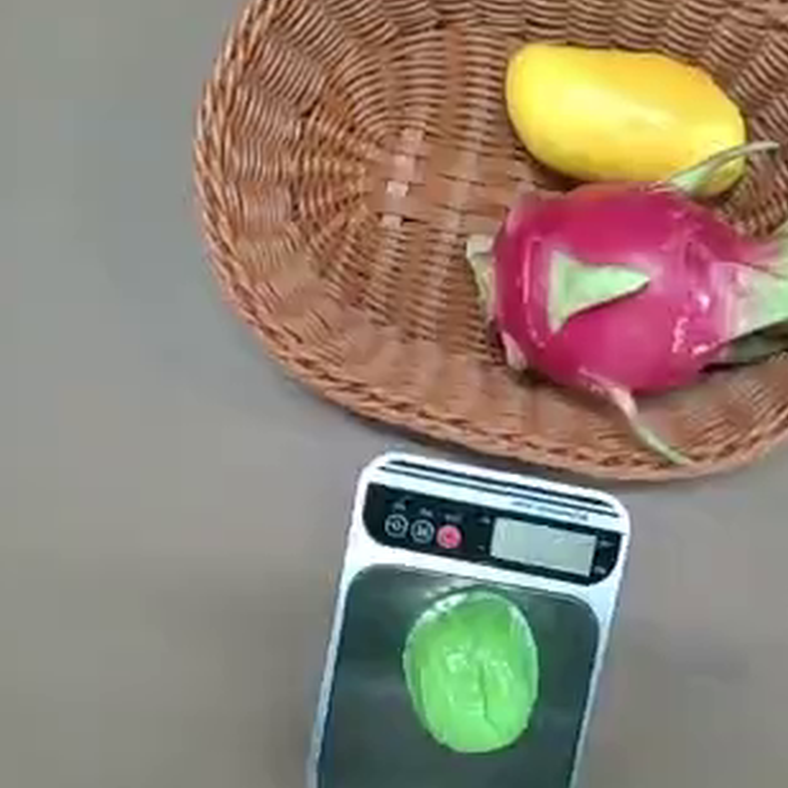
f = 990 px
Q: Determine the physical width of the green apple.
A: 2.5 inches wide.
Q: Can you tell how far the yellow fruit seen at column 618, row 116 is from the camera?
A: Roughly 18.0 inches from the viewpoint.
Q: Please tell me the depth of the green apple as seen from the camera.
A: Depth: 17.9 inches.
Q: Okay, the wicker basket versus the pink dragon fruit seen at column 631, row 289: which one's closer to the camera?
A: The closer one is the pink dragon fruit.
